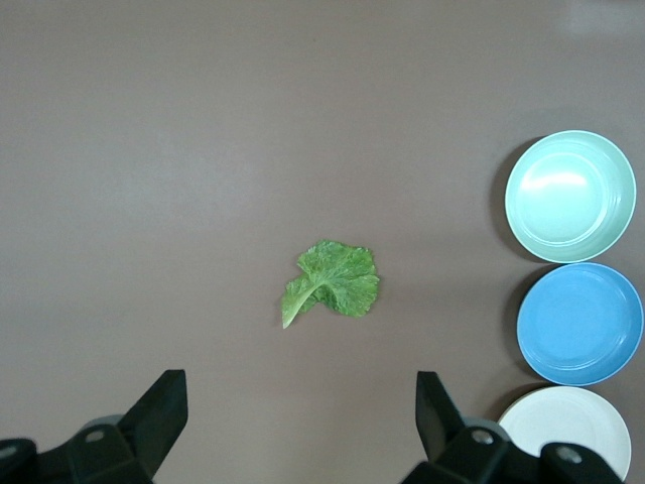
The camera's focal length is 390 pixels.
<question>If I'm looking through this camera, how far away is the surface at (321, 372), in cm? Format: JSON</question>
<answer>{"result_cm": 63.6}</answer>
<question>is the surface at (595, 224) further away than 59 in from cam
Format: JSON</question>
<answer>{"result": false}</answer>
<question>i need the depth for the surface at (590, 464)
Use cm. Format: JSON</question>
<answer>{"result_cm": 9.2}</answer>
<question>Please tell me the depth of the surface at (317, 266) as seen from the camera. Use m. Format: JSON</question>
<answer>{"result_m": 0.609}</answer>
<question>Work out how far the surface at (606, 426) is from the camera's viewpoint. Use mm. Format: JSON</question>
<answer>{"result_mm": 634}</answer>
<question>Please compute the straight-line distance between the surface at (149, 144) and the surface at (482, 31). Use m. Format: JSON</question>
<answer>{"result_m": 0.532}</answer>
